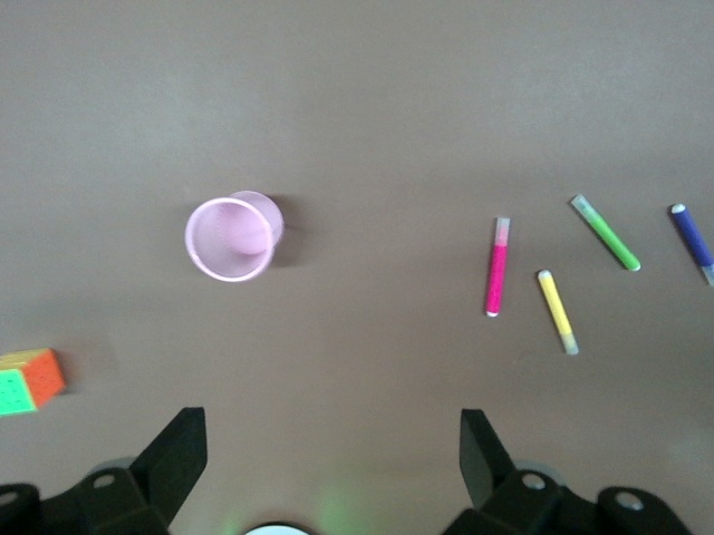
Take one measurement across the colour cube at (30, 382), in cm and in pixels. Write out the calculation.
Physical span ≈ 8.1 cm
Edge pixels: (27, 350), (34, 410)
Apparent span = √((34 - 27)² + (410 - 350)²) = 60 px
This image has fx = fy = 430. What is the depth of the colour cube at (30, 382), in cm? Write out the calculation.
Distance from the camera = focal length × physical span / apparent span = 430 × 8.1 / 60 = 58.0 cm
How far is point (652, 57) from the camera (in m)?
0.500
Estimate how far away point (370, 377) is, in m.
0.605
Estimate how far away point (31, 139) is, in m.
0.506
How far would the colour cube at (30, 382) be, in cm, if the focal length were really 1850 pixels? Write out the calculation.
Distance from the camera = focal length × physical span / apparent span = 1850 × 8.1 / 60 = 249.8 cm
